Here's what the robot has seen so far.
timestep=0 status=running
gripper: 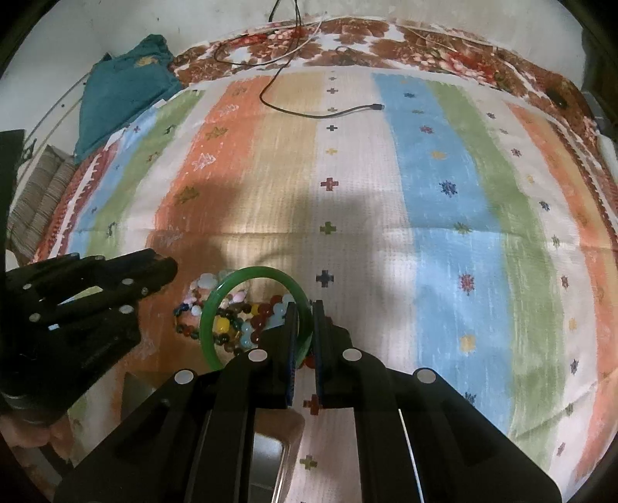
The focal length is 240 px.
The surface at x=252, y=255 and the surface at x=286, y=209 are 61 mm apart.
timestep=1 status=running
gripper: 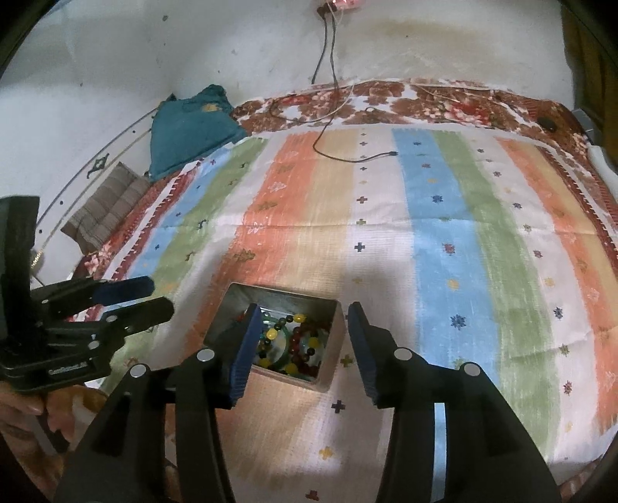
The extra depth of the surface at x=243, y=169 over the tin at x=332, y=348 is 373 mm.
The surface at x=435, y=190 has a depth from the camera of 393 mm.
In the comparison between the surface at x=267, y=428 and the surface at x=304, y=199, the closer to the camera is the surface at x=267, y=428.
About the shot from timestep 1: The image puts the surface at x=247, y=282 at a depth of 355 mm.
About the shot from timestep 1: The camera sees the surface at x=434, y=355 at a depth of 227 mm.
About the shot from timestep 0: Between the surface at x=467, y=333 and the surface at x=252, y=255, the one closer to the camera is the surface at x=467, y=333.
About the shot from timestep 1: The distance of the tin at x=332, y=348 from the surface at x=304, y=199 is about 310 mm.
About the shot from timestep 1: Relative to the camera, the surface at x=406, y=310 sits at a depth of 274 mm.
